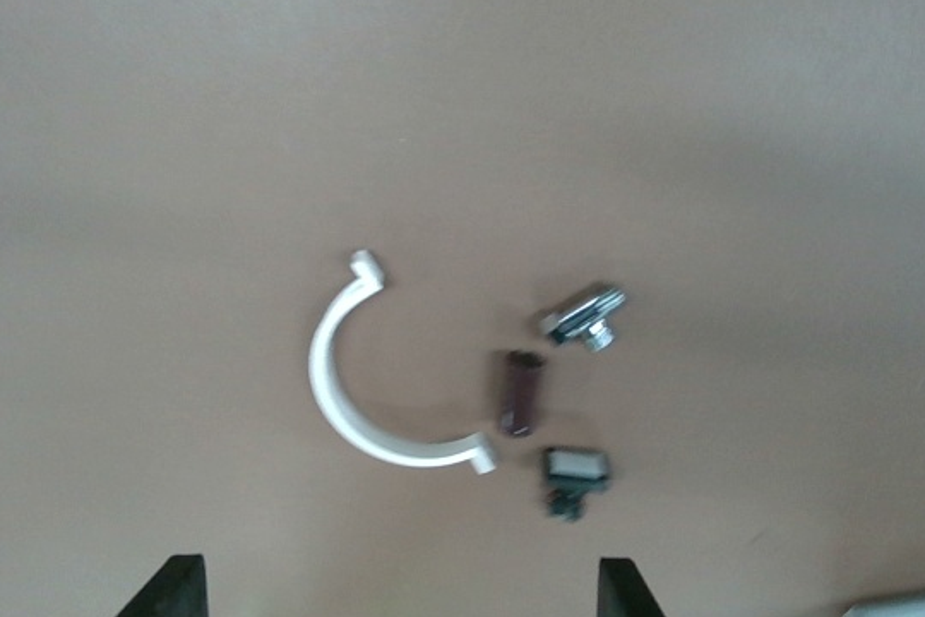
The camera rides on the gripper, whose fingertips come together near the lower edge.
1. Please say if the white curved plastic clip near (353, 425) is on the left or right of the tool.
A: left
B: right
A
2. Please state the horizontal and vertical adjustment that aligns the gripper's axis with the small dark cylinder near (525, 365).
A: 70 mm right / 17 mm up
B: 70 mm left / 17 mm up
A
3. How far away along the pointing direction is the small dark cylinder near (525, 365) from the gripper fingertips?
A: 330 mm
B: 680 mm
A
4. Forward distance along the gripper's pointing direction, fingertips to the white curved plastic clip near (353, 425)?
A: 361 mm
B: 182 mm
A
